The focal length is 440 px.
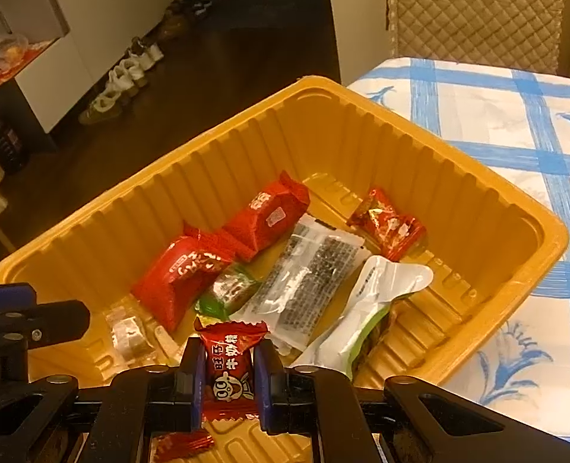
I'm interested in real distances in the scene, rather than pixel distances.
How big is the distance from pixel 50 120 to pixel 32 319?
1915 millimetres

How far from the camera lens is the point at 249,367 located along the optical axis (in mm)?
132

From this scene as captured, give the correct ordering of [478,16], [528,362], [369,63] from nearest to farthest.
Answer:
[528,362] < [478,16] < [369,63]

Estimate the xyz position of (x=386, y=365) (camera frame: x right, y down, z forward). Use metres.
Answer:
(0.058, 0.074, 0.236)

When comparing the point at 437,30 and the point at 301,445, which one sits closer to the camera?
the point at 301,445

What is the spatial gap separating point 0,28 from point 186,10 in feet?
3.89

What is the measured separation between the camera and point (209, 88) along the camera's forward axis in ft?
6.41

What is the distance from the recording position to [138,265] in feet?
0.95

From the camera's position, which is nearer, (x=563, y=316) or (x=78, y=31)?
(x=563, y=316)

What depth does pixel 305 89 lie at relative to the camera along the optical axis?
30.9 cm

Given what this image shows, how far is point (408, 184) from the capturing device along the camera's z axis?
277mm

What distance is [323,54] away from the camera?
2.00 metres

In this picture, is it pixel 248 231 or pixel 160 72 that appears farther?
pixel 160 72

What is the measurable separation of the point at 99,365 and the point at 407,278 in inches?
7.72

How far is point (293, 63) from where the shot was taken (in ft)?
6.54

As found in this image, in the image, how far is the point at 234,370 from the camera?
13.1 cm

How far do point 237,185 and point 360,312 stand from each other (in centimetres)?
12.9

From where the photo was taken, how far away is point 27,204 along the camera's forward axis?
1618mm

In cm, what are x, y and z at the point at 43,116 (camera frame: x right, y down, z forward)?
(-104.9, -52.2, 170.5)

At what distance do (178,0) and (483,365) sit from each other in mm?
2869

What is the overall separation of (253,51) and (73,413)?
2.28 m

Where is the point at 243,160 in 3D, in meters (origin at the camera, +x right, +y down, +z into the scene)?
(-0.028, -0.049, 0.304)

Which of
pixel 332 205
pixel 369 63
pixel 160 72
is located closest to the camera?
pixel 332 205
